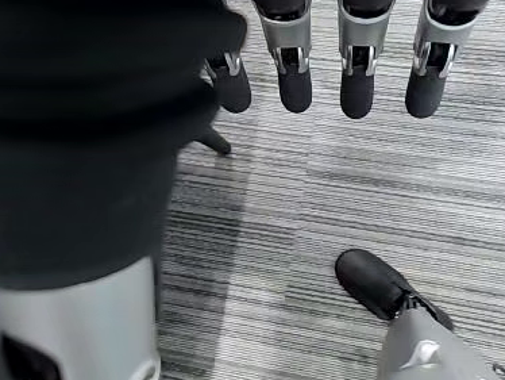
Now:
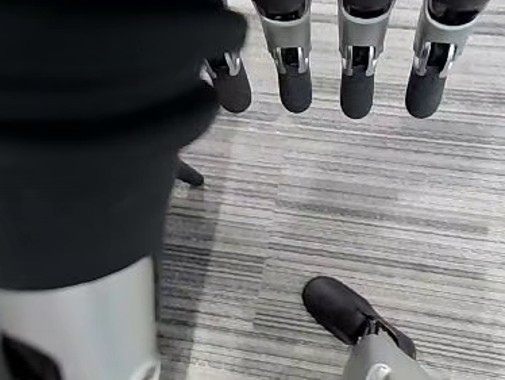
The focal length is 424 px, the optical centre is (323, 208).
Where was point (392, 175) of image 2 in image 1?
[429, 143]
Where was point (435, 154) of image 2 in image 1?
[476, 121]
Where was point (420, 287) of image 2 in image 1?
[458, 261]
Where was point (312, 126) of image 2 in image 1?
hidden
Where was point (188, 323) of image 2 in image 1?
[218, 295]
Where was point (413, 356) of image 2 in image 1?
[452, 332]
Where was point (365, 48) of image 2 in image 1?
on the gripper
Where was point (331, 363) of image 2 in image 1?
[365, 337]
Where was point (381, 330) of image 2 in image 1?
[419, 305]
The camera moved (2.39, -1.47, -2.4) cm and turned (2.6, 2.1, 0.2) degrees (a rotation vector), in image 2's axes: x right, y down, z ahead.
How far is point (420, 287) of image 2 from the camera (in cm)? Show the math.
Match in image 1: (458, 261)
Lens distortion: small
With the camera's turn undone = (458, 261) rotated by (-2.6, -2.1, -0.2) degrees = (442, 280)
Parallax in x = 442 - 420 = 22 px
Pixels from centre = 442 - 323 = 119 px
Depth = (focal length · move right - pixels from centre · move ahead) / parallax = (424 · 2.39 - 119 · (-2.4)) / 22 = (1013.36 - (-285.6)) / 22 = 1298.96 / 22 = 59.0 cm
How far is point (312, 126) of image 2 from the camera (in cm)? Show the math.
Match in image 1: hidden, so can't triangulate
Depth ≈ 64.8 cm
